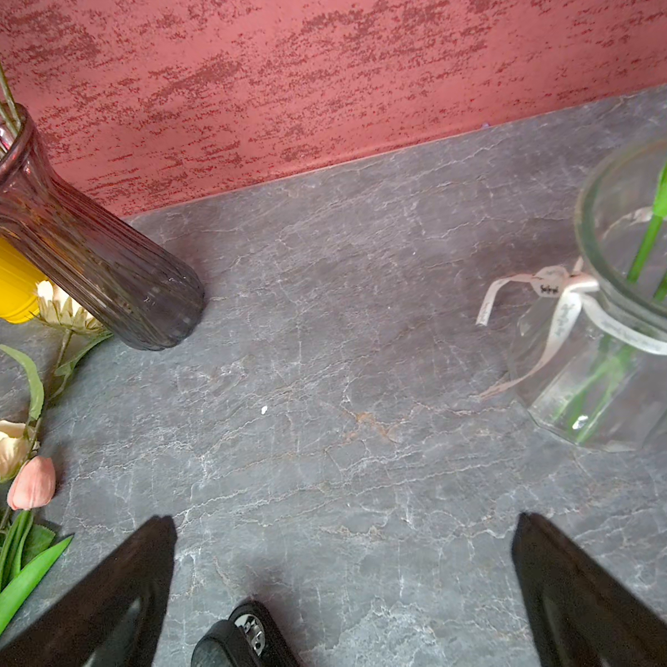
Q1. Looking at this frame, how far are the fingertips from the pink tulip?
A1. 15.6 inches

